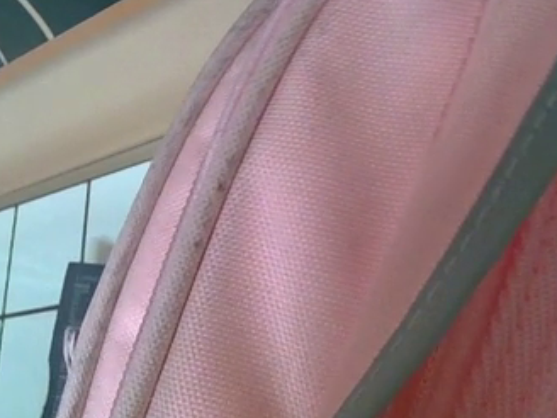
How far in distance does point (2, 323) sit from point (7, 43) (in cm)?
25.5

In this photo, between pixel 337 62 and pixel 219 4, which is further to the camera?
pixel 219 4

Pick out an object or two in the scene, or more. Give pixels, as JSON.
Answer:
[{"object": "grey trim strip", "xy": [552, 136]}]

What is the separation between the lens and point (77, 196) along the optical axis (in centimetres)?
54.2

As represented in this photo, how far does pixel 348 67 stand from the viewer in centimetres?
11.8

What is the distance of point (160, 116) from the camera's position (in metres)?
0.493

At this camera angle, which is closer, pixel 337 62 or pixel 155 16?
pixel 337 62

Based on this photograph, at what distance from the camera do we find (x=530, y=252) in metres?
0.113

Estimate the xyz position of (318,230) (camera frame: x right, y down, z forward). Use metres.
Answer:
(0.007, 0.004, 0.114)

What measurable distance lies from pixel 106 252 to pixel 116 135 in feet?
0.297

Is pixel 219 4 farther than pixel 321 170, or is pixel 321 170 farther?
pixel 219 4

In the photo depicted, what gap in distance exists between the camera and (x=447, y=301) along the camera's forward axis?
71 mm

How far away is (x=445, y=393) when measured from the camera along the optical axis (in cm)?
10.9

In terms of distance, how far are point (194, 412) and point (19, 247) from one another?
1.661 ft

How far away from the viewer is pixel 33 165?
0.577 metres

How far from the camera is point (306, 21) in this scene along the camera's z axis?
119mm

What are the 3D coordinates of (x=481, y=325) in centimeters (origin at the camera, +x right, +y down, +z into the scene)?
(3.4, 2.0, 11.2)

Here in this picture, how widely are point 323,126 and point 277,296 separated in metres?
0.030
